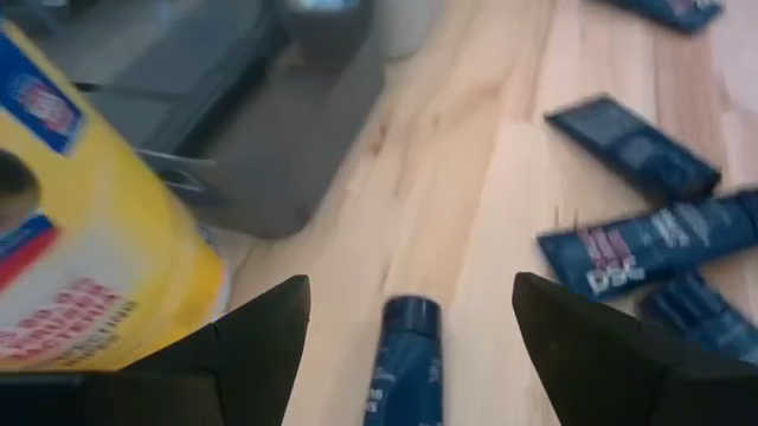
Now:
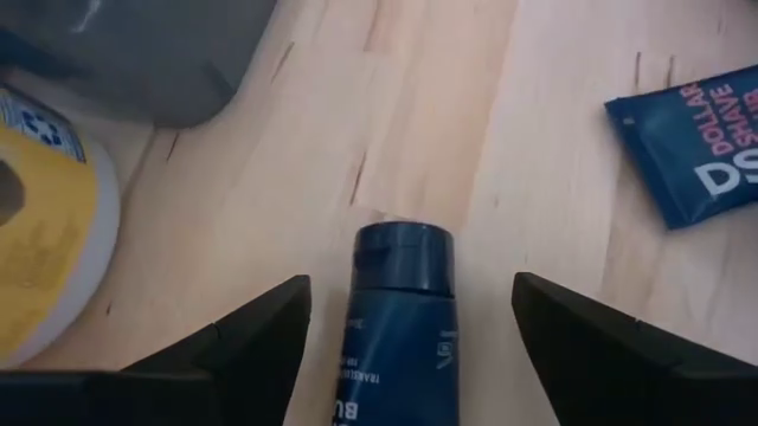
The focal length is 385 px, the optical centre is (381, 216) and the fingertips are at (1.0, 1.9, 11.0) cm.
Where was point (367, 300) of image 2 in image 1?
[390, 337]
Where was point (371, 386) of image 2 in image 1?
[390, 382]
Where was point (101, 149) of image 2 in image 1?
[224, 251]
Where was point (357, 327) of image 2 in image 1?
[384, 351]
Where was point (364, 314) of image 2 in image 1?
[388, 344]
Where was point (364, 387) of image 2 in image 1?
[386, 382]
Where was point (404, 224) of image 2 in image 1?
[413, 298]
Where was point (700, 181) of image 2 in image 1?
[588, 282]
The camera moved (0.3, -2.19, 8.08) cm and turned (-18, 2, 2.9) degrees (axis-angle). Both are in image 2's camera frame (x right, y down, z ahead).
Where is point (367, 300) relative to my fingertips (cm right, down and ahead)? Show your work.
Match in image 1: (390, 337)
Lens distortion: small
Corrected for the turn = (390, 337) rotated by (18, -2, -2.9) degrees = (379, 212)
Parallax in y = 212 − 300 = -88 px
Pixels from centre = 212 − 216 = -4 px
Depth = (focal length × move down − pixels from centre × move ahead) ÷ parallax = (385 × (-2.19) − (-4) × 8.08) ÷ (-88) = (-843.15 − (-32.32)) ÷ (-88) = -810.83 ÷ (-88) = 9.2 cm
Right of the camera = (x − centre x) × depth ÷ focal length = (367 − 381) × 9.2 ÷ 385 = -0.3 cm
Down from the camera = (y − centre y) × depth ÷ focal length = (300 − 216) × 9.2 ÷ 385 = 2.0 cm
From the fingertips = (right, down, depth) − fingertips = (-0.3, 2.0, 9.2) − (1.0, 1.9, 11.0) = (-1.3, 0.1, -1.8) cm
Between the fingers? yes
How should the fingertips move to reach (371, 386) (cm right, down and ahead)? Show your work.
Match in image 1: (390, 382)
Lens distortion: small
Corrected for the turn = (390, 382) rotated by (18, -2, -2.9) degrees = (381, 252)
Parallax in y = 252 − 386 = -134 px
Pixels from centre = 252 − 216 = 36 px
Depth = (focal length × move down − pixels from centre × move ahead) ÷ parallax = (385 × (-2.19) − 36 × 8.08) ÷ (-134) = (-843.15 − 290.88) ÷ (-134) = -1134.03 ÷ (-134) = 8.5 cm
Right of the camera = (x − centre x) × depth ÷ focal length = (371 − 381) × 8.5 ÷ 385 = -0.2 cm
Down from the camera = (y − centre y) × depth ÷ focal length = (386 − 216) × 8.5 ÷ 385 = 3.8 cm
From the fingertips = (right, down, depth) − fingertips = (-0.2, 3.8, 8.5) − (1.0, 1.9, 11.0) = (-1.2, 1.9, -2.5) cm
Between the fingers? maybe
